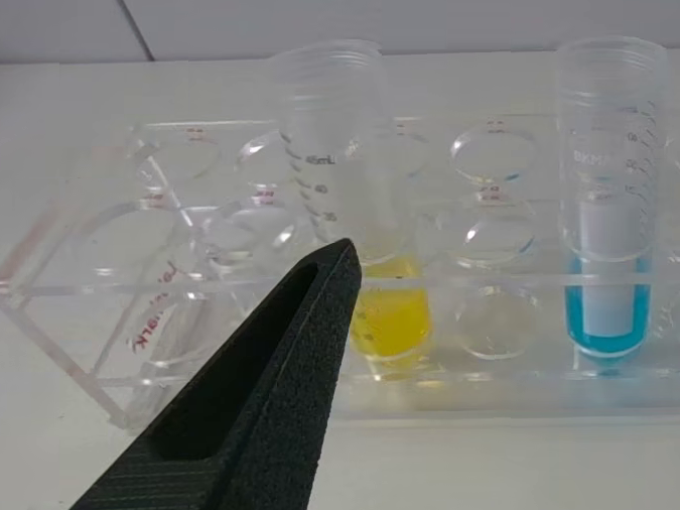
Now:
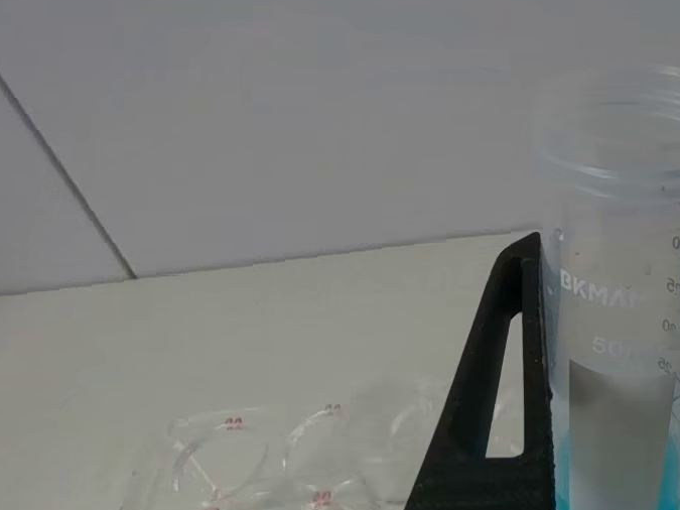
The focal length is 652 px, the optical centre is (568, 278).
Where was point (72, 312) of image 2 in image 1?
[86, 85]
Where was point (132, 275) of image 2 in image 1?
[150, 57]
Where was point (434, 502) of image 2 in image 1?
on the gripper
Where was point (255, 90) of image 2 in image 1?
out of view
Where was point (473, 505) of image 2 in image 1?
on the gripper
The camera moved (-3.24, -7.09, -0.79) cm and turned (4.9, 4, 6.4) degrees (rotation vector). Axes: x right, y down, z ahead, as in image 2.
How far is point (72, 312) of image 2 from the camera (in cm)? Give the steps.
In image 1: (86, 85)
Lens distortion: too large to triangulate
Depth by eye ≈ 38.6 cm
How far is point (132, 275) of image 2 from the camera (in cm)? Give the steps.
In image 1: (150, 57)
Lens distortion: small
With the camera's turn undone = (150, 57) rotated by (-4.9, -4, -6.4) degrees = (73, 159)
Disparity in y = 159 - 275 = -116 px
Pixels from centre = 159 - 278 = -119 px
Depth = (focal length * move down - pixels from centre * move ahead) / disparity = (652 * (-7.09) - (-119) * (-0.79)) / (-116) = (-4622.68 - 94.01) / (-116) = -4716.69 / (-116) = 40.7 cm
